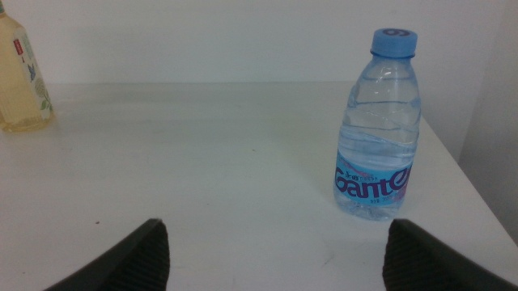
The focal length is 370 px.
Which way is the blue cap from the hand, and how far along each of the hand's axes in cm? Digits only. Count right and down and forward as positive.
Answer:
(+8.8, -4.9, +16.9)
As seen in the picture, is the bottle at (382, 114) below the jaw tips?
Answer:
no
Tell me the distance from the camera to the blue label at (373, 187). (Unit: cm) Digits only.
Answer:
31.3
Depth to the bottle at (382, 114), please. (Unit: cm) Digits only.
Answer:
28.7
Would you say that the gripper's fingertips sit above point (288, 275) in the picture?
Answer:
yes
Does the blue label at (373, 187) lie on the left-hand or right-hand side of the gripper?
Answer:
right
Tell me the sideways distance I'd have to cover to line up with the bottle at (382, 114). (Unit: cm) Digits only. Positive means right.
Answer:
+8.9
